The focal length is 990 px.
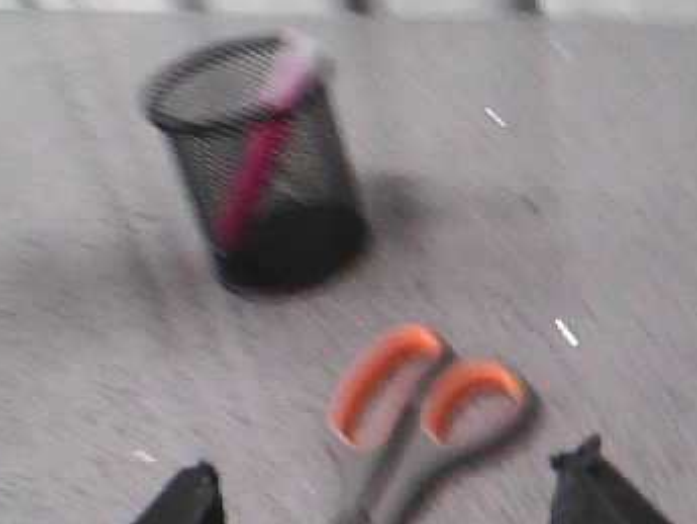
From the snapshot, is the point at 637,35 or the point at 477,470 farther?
the point at 637,35

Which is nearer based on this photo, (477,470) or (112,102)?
(477,470)

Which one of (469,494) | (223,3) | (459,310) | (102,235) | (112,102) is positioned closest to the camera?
(469,494)

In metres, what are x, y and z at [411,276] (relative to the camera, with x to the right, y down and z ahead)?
(0.030, 0.007, 0.468)

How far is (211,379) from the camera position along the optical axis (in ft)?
1.435

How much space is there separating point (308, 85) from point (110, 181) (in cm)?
21.8

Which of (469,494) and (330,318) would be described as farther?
(330,318)

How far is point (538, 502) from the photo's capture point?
34.4 centimetres

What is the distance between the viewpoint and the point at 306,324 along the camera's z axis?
45.4 centimetres

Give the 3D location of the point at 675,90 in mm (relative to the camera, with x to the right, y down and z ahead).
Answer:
(186, -98, 557)

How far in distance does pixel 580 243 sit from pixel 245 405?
0.172 meters

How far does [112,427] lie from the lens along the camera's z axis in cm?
42.5

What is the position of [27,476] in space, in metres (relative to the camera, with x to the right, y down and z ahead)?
(-0.130, 0.087, 0.412)

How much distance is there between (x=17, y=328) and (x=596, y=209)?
0.293m

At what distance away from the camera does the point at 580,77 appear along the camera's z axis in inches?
23.27

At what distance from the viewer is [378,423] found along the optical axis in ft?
1.270

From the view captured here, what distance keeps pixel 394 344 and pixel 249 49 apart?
17.0 centimetres

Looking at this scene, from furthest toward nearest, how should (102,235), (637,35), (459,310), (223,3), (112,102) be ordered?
(223,3), (112,102), (637,35), (102,235), (459,310)

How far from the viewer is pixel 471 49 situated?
2.146 ft

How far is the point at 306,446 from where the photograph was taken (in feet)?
1.284

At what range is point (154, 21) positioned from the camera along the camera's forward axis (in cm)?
82.5

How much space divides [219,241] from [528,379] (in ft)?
0.534

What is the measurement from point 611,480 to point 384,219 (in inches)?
16.25
